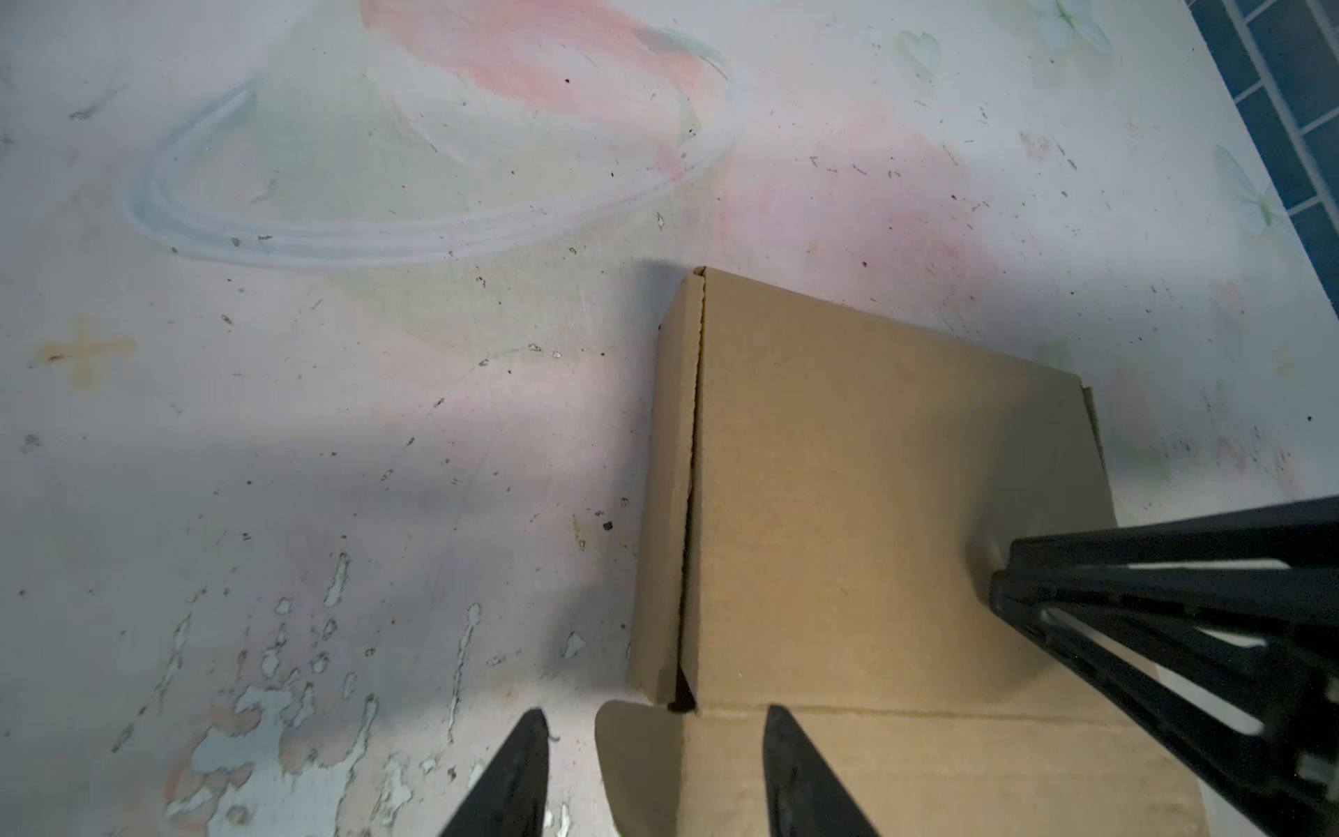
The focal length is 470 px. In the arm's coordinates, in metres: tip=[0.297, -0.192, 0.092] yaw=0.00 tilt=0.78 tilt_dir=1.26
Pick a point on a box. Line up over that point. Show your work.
Box: at (862, 448)
Spot straight below the gripper: (577, 669)
Error right in the image ≈ 0.094 m
Error up in the image ≈ 0.073 m
Image right, in the arm's axes = (cos(yaw), sin(yaw)) = (cos(0.00), sin(0.00)) = (1.000, 0.000)
Image up, in the arm's axes = (-sin(yaw), cos(yaw)) = (0.000, 1.000)
Move = error right × image right + error up × image up = 0.094 × (1.000, 0.000) + 0.073 × (0.000, 1.000) = (0.094, 0.073) m
New position = tip + move = (0.297, -0.192) + (0.094, 0.073) = (0.391, -0.119) m
Distance to move = √(0.094² + 0.073²) = 0.119 m
Lined up before moving (within 0.02 m)? 0.119 ≥ 0.02, so no
